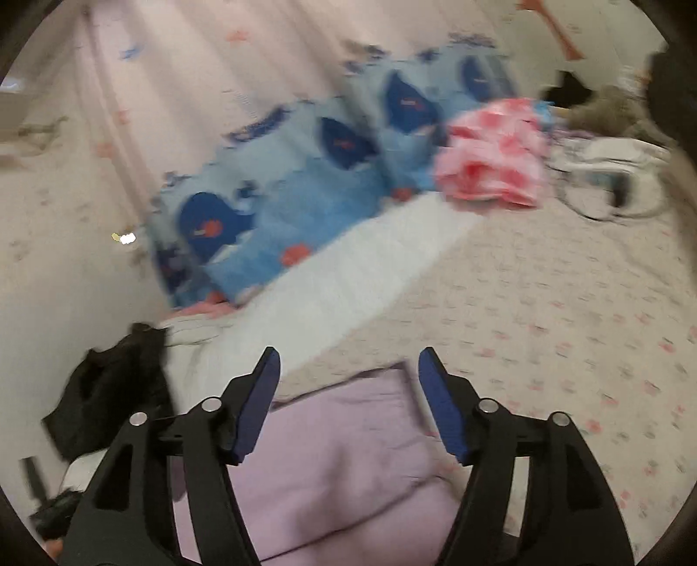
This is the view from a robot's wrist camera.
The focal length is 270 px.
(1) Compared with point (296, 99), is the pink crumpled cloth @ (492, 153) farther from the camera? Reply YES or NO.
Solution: NO
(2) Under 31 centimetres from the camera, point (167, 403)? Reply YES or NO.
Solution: NO
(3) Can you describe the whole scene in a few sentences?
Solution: A black two-fingered gripper with blue pads is held open over a pale pinkish-purple cloth. Behind it is a patterned, light-coloured surface with a bright pink and white bundle of fabric on it and some clutter nearby. Blue fabric printed with whales hangs along the back, and a dark item lies on the left.
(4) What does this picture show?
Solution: It shows an open gripper above a pale pinkish-purple cloth, with a patterned surface and whale-print fabric behind it.
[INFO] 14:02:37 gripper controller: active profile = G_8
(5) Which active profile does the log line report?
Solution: The log line reports the active profile as G_8.
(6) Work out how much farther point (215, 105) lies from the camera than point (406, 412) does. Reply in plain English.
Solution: The gap is 28.8 centimetres.
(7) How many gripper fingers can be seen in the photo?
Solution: Two fingers
